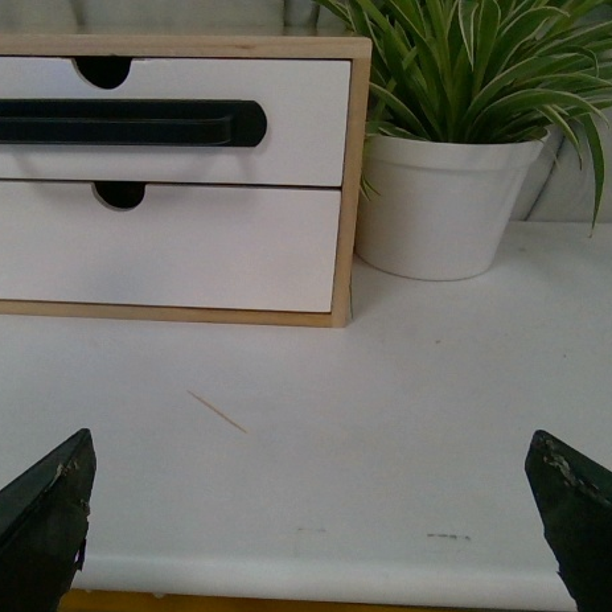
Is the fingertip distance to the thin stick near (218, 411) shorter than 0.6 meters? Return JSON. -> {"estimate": true}
